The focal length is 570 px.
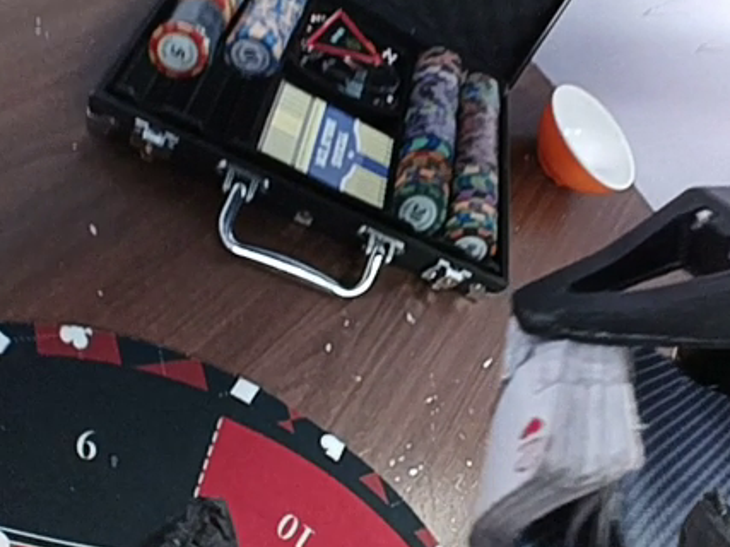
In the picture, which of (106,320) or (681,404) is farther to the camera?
(106,320)

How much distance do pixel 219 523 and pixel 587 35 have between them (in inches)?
27.38

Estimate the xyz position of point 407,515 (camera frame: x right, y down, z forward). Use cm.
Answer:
(2.2, 14.2, 31.7)

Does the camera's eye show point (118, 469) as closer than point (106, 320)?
Yes

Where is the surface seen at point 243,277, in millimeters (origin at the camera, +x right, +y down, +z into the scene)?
(-70, 3, 329)

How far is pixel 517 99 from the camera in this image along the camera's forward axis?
0.561 meters

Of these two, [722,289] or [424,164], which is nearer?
[722,289]

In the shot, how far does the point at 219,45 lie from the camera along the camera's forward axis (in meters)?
0.354

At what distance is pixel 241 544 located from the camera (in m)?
0.265

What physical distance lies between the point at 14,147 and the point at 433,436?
0.304 metres

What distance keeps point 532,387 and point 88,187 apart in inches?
10.72

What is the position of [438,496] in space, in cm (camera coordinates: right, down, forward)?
(4.2, 13.8, 33.5)

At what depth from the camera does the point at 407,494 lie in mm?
325

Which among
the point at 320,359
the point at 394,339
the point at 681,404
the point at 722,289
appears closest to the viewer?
the point at 722,289

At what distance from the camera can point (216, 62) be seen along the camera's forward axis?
354 millimetres

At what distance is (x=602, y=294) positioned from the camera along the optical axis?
135 millimetres

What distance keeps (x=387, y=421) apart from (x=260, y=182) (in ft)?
0.520

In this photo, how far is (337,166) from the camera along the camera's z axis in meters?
0.365

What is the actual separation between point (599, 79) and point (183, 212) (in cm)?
55.5

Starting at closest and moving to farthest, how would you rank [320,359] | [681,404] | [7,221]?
[681,404]
[7,221]
[320,359]

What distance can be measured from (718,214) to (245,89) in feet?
0.993

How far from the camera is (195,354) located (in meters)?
0.297

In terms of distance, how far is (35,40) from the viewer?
309mm
